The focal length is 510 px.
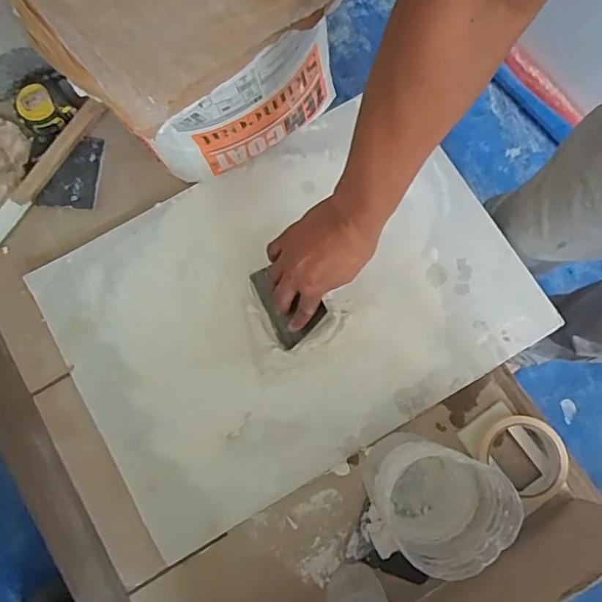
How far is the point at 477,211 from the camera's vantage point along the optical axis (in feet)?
2.206

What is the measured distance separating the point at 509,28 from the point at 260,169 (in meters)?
0.413

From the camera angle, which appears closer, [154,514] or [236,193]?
[154,514]

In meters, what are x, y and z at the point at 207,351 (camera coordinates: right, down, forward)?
(-0.119, 0.065, 0.646)

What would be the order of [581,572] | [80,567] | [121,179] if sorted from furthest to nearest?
[121,179], [80,567], [581,572]

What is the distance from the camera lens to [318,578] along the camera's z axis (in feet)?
1.954

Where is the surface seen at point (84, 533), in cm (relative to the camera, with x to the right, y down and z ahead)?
(-26.4, 28.4, 62.1)

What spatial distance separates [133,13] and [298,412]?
449mm

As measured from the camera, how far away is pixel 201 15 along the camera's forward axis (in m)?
0.423

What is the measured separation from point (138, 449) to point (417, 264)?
41.8 cm

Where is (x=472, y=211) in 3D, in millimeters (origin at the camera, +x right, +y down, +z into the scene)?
(228, -119, 673)

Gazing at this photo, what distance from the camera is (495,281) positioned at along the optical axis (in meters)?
0.650

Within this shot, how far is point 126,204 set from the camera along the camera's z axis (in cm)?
70.0

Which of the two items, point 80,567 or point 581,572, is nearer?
point 581,572

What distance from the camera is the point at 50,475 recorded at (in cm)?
63.1

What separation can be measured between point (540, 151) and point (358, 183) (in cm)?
98.8

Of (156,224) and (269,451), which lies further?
(156,224)

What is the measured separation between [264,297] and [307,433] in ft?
0.580

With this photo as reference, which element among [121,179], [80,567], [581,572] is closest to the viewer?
[581,572]

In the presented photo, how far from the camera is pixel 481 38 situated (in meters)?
0.323

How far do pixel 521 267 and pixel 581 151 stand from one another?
0.514ft

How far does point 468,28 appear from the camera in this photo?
1.028ft

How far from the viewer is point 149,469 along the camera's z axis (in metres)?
0.614
